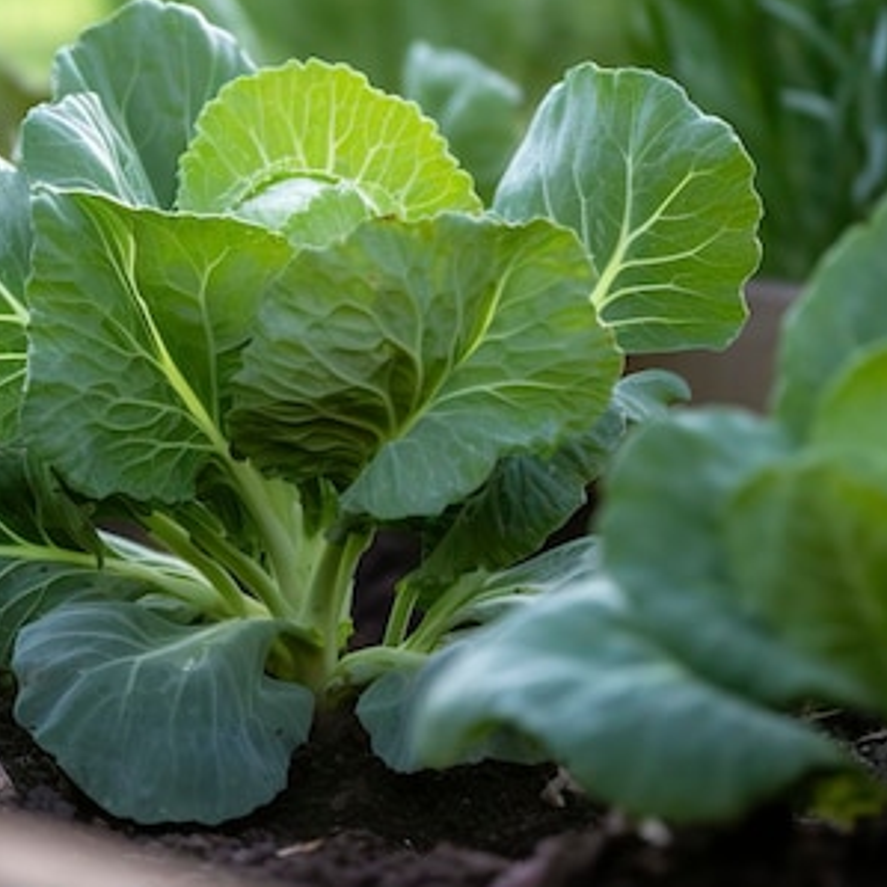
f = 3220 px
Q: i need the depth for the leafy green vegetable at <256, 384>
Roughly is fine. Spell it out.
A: One hundred forty-four centimetres
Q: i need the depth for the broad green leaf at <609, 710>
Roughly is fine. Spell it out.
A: One hundred twenty-one centimetres
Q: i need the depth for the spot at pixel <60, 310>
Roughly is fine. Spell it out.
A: One hundred forty-five centimetres
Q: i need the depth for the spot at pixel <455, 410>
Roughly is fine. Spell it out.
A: One hundred forty-six centimetres
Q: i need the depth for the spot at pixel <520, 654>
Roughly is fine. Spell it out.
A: One hundred twenty-four centimetres
